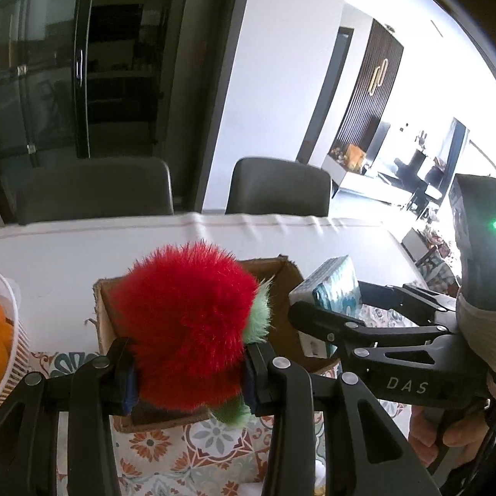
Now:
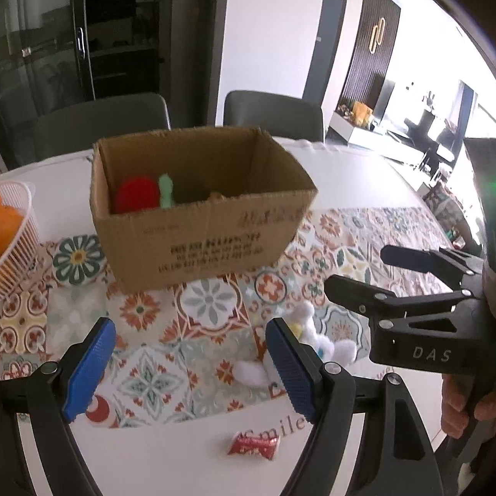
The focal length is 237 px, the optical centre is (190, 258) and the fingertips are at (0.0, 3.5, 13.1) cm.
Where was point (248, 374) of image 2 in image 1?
[252, 494]
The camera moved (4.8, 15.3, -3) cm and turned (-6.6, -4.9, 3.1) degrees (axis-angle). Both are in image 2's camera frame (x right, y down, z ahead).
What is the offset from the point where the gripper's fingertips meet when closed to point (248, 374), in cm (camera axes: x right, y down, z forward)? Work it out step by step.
In image 1: (252, 494)
Lens distortion: too large to triangulate
Depth by eye: about 23.6 cm
Right of the camera: about 6.5 cm
Down from the camera: about 12.9 cm
Offset = (right, down, depth) - fingertips = (6.5, 12.9, 23.6) - (0.0, 3.5, 13.1) = (6.5, 9.4, 10.5) cm
Is that point where the fingertips would close? no
